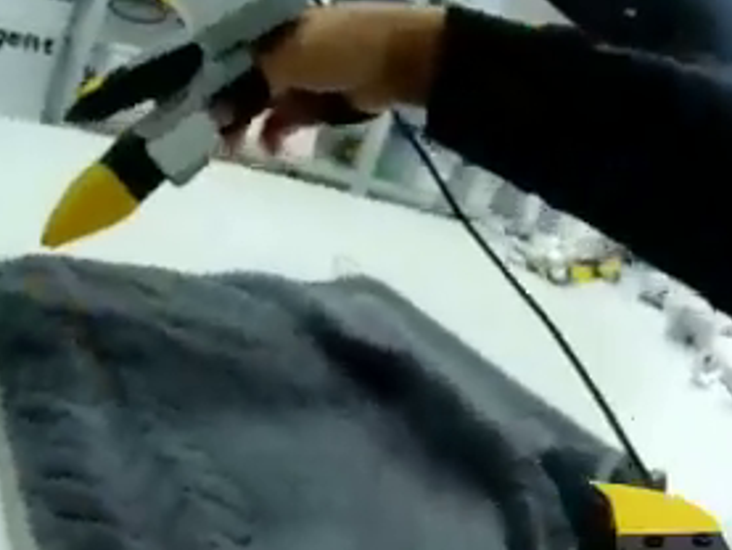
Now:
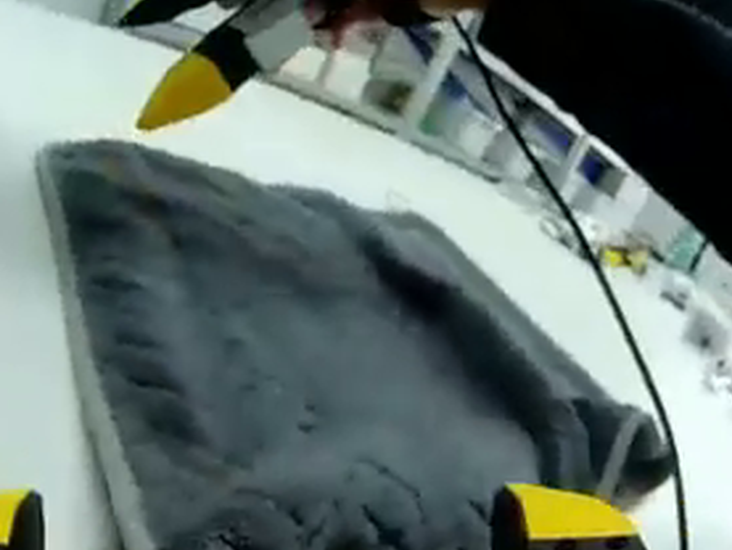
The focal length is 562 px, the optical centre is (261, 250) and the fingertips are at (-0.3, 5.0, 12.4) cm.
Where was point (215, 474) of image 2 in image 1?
out of view
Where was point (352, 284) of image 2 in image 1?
[295, 369]
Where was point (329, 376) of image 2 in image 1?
[268, 479]
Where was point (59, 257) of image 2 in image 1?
out of view
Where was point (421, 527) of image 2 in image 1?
out of view
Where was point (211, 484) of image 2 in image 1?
out of view
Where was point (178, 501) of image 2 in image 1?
out of view
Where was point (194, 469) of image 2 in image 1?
out of view
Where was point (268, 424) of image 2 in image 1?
[202, 542]
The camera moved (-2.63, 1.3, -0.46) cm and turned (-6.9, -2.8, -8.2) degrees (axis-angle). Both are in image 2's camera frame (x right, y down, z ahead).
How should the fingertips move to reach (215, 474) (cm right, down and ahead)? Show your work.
Match in image 1: out of view, so can't triangulate
Estimated depth ≈ 15.2 cm
Right of the camera ≈ -1.3 cm
Down from the camera ≈ 6.5 cm
Offset = (right, down, depth) - fingertips = (-1.3, 6.5, 15.2) - (-0.3, 5.0, 12.4) = (-1.0, 1.5, 2.8) cm
If I closed now, would that point be between the fingertips? no
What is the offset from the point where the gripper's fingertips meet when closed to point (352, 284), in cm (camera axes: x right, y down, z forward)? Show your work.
Match in image 1: (295, 369)
Lens distortion: small
Without the rotation = (295, 369) rotated by (6.9, 2.8, 8.2) degrees = (309, 306)
Disparity in x = 309 - 352 = -43 px
Pixels from centre = 309 - 261 = 48 px
Depth = (focal length × move right - pixels from centre × move ahead) / disparity = (562 × (-2.63) - 48 × (-0.46)) / (-43) = (-1478.06 - (-22.08)) / (-43) = -1455.98 / (-43) = 33.9 cm
Right of the camera = (x - centre x) × depth / focal length = (352 - 261) × 33.9 / 562 = 5.5 cm
Down from the camera = (y - centre y) × depth / focal length = (284 - 250) × 33.9 / 562 = 2.1 cm
Offset = (right, down, depth) - fingertips = (5.5, 2.1, 33.9) - (-0.3, 5.0, 12.4) = (5.8, -2.9, 21.5) cm
If I closed now, would that point be between the fingertips? no
